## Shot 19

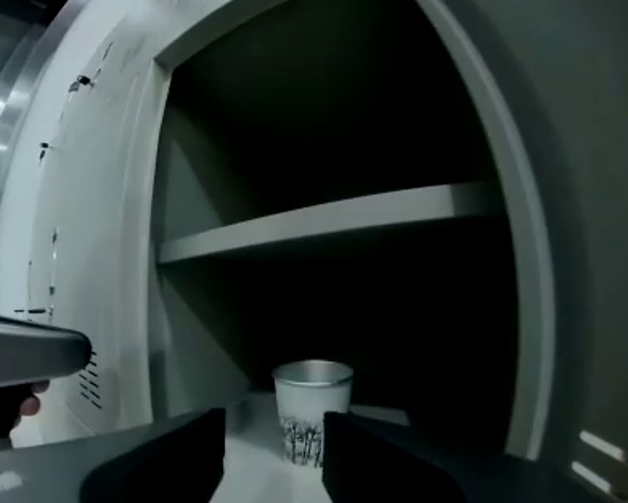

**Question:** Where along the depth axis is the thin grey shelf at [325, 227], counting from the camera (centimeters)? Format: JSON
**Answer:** {"value_cm": 17.4}

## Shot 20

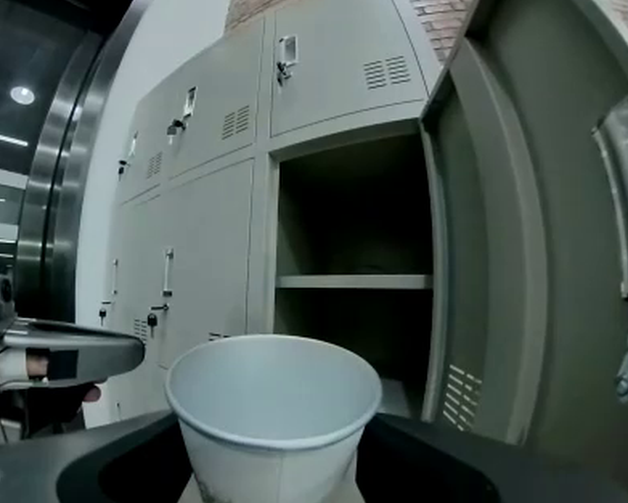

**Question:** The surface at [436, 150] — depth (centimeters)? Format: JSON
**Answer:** {"value_cm": 30.5}

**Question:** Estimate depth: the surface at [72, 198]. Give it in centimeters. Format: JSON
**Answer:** {"value_cm": 53.8}

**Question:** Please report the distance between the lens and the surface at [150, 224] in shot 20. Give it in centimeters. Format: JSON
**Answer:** {"value_cm": 52.9}

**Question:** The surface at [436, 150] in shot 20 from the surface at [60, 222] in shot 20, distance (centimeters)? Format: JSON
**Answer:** {"value_cm": 91.1}

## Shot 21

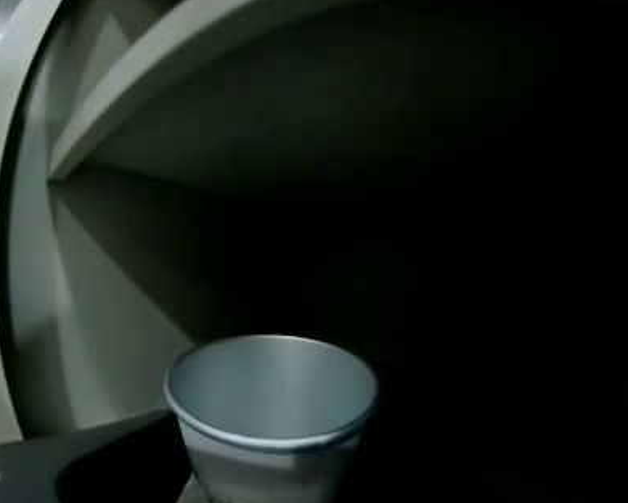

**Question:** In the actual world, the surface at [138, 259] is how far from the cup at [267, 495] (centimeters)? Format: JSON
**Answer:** {"value_cm": 18.0}

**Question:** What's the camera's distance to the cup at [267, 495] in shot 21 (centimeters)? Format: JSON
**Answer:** {"value_cm": 5.2}

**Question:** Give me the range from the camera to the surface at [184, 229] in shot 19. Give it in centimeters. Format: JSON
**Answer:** {"value_cm": 25.7}

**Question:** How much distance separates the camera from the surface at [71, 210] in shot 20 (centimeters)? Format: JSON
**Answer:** {"value_cm": 53.1}

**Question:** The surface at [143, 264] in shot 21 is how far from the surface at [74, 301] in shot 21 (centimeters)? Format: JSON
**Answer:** {"value_cm": 6.0}

